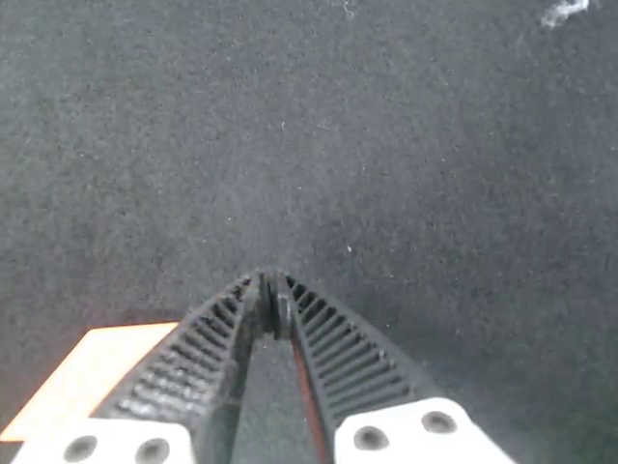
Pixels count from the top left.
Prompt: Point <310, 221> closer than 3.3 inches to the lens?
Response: no

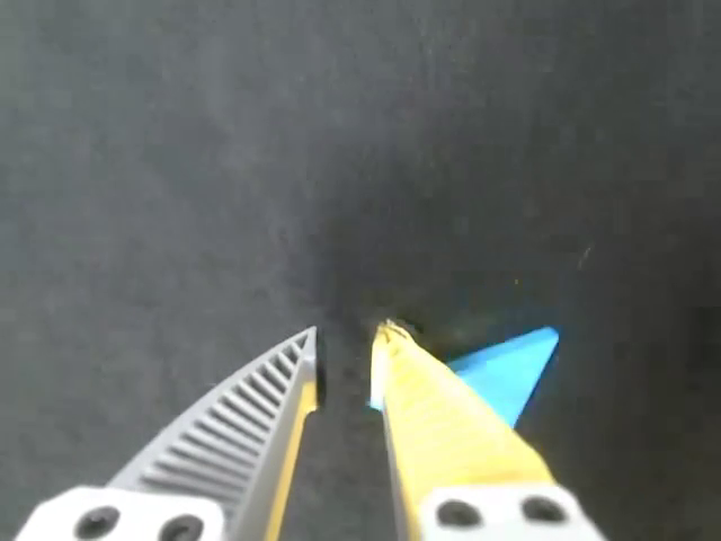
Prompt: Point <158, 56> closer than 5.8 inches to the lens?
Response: yes

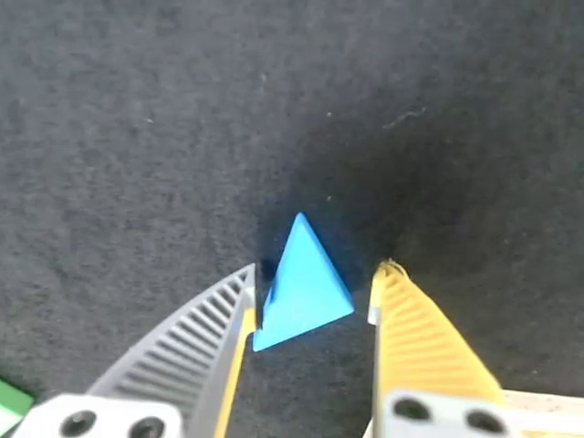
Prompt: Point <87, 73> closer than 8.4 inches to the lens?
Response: yes

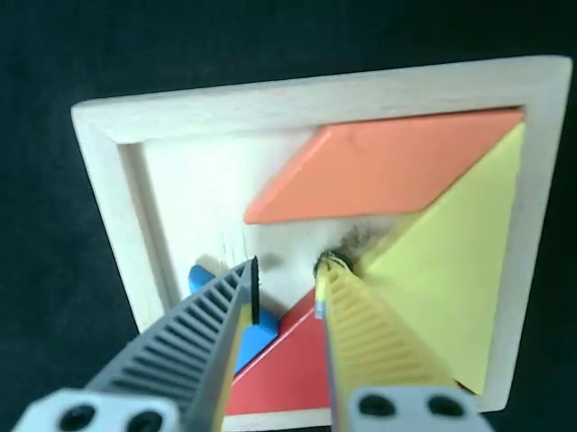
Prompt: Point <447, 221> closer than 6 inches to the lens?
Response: yes

